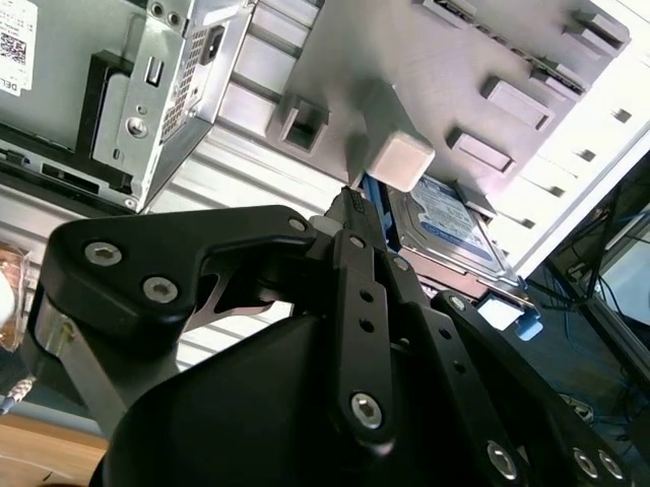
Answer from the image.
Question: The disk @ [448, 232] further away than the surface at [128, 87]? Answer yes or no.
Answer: Yes.

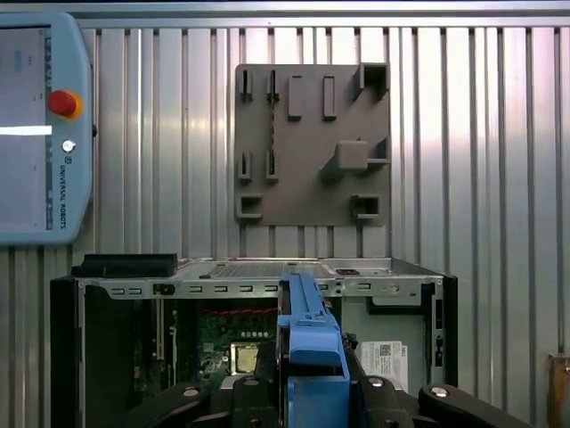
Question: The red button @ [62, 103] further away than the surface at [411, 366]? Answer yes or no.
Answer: Yes.

